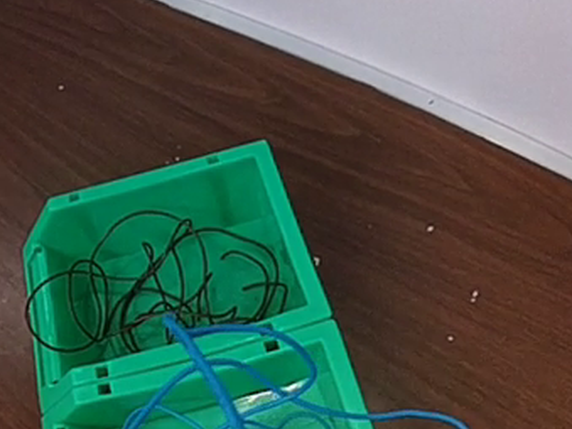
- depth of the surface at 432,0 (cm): 40.4
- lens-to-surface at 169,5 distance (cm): 53.1
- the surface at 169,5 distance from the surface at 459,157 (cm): 31.4
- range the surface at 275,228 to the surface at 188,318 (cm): 9.4
